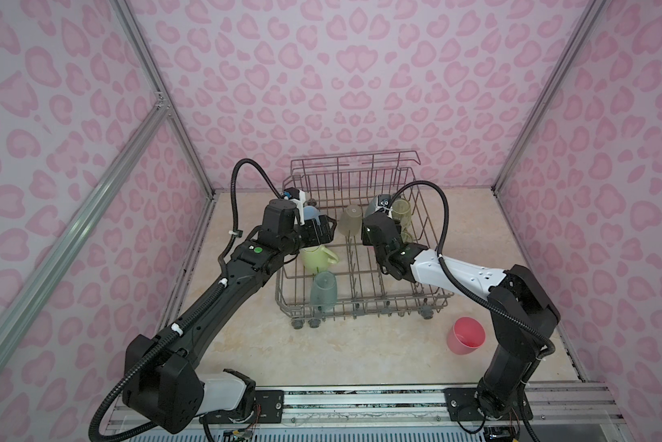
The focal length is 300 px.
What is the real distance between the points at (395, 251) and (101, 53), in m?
0.84
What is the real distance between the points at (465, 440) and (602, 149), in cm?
80.6
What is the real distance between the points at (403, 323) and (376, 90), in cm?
71.7
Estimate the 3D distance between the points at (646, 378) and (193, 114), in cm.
140.6
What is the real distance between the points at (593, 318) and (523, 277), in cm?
54.3
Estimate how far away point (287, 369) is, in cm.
80.9
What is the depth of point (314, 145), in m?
1.10
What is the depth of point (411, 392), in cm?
77.8
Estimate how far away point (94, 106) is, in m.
0.70
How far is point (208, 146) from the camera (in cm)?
110.0
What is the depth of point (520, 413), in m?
0.73
